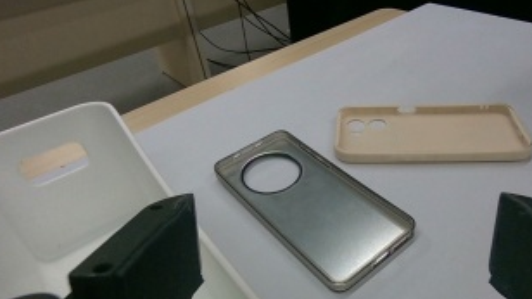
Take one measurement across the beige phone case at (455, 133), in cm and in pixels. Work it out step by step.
Real size ≈ 17.6 cm
Edge pixels: (335, 135), (525, 132)
Size in the image = √((525 - 335)² + (135 - 132)²) = 190 px
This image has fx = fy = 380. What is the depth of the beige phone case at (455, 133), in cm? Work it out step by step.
Distance = focal length × real size / size in the image = 380 × 17.6 / 190 = 35.2 cm
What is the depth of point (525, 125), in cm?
36.2
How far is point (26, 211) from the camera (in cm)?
25.0
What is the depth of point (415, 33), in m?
0.548
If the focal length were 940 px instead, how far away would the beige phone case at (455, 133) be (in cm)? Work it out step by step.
Distance = focal length × real size / size in the image = 940 × 17.6 / 190 = 87.1 cm
